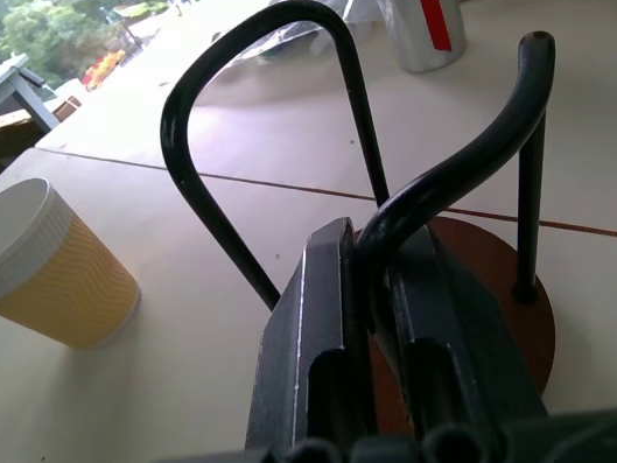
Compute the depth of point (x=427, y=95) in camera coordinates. Close to 30.0 cm.
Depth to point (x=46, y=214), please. It's roughly 25.0 cm from the lens.
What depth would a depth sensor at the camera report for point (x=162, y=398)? It's roughly 23.1 cm from the lens.
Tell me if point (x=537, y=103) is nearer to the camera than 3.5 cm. No
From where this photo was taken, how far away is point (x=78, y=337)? Estimated at 27.3 cm.
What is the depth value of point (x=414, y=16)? Depth: 29.7 cm.
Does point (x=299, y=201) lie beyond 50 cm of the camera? No
